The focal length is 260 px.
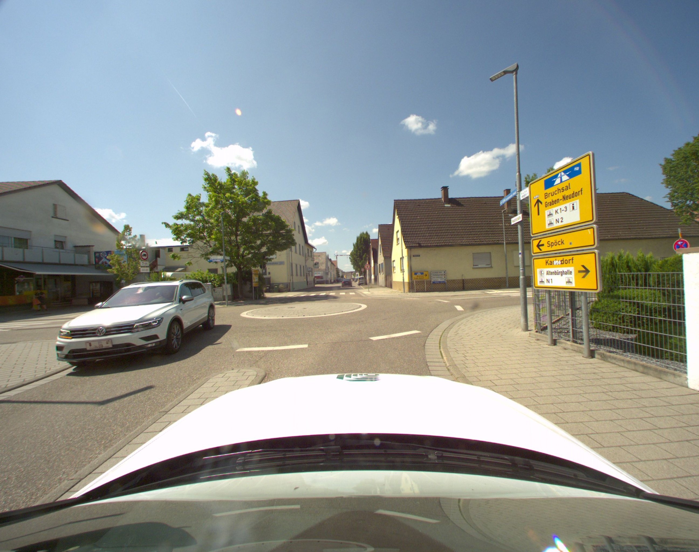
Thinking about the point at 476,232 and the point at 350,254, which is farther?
the point at 350,254

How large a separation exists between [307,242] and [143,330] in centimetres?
4147

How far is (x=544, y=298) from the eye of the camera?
6.23 m

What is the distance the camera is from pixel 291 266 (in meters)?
36.0

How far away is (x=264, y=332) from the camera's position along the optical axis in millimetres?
7638

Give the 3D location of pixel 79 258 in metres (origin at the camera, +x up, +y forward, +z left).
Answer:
(1.36, 21.97, 23.13)

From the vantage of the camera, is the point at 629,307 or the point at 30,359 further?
the point at 30,359

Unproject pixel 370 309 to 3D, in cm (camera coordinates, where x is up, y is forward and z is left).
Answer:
(-153, 1143, -72)

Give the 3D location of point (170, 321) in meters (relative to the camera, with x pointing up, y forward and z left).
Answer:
(-1.01, 5.72, 4.03)

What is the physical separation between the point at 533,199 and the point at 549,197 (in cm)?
43

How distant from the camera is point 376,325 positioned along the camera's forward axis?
7961mm

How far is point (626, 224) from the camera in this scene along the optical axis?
23549 mm

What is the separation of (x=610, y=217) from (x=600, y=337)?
27473 millimetres

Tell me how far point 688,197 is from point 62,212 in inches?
1964

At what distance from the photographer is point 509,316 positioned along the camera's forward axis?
820 centimetres

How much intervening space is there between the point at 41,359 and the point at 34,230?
22.9 metres

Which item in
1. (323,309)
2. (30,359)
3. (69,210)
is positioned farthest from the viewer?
(69,210)

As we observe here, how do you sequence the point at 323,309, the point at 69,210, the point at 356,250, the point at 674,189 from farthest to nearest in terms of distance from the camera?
the point at 356,250 > the point at 69,210 > the point at 674,189 > the point at 323,309

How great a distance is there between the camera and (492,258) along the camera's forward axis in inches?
879

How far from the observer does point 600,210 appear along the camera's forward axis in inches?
981

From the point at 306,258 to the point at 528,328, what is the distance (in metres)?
42.2

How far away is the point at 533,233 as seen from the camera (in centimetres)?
539

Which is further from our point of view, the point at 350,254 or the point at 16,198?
the point at 350,254
